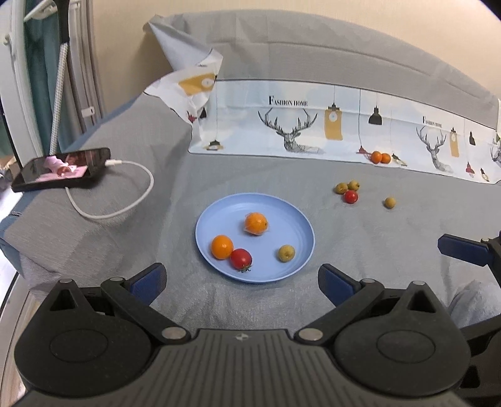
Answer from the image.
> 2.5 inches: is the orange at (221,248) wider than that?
Nope.
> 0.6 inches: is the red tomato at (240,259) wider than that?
Yep.
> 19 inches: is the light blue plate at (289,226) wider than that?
Nope.
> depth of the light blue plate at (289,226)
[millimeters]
412 millimeters.
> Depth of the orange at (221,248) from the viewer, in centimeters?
34.4 centimeters.
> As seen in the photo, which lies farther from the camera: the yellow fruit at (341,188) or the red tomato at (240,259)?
The yellow fruit.
